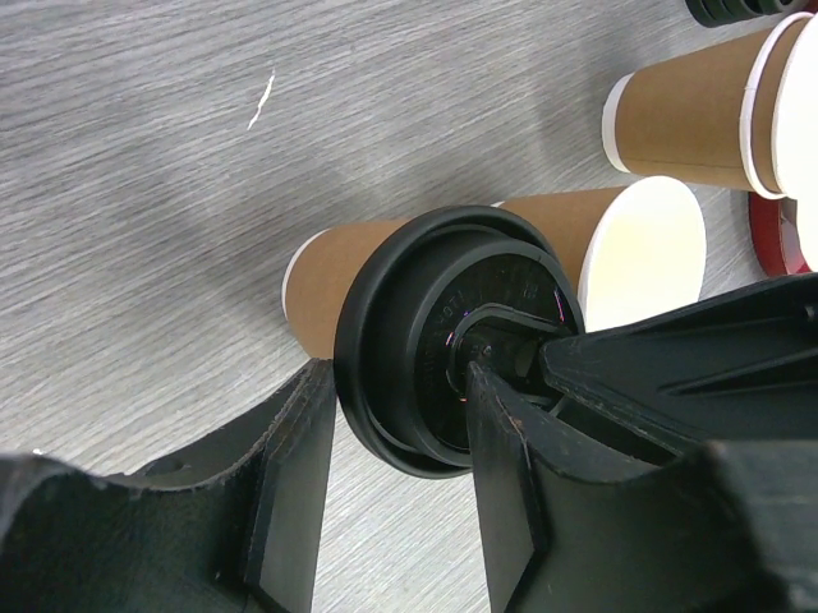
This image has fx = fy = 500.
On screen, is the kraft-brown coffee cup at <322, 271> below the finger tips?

No.

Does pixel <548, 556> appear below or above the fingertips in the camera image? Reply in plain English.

In the camera image, pixel <548, 556> is below the fingertips.

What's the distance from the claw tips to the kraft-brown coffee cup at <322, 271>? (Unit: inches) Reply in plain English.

2.4 inches away.

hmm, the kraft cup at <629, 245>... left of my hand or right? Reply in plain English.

I'd say right.

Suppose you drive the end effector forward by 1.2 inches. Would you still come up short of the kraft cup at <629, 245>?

yes

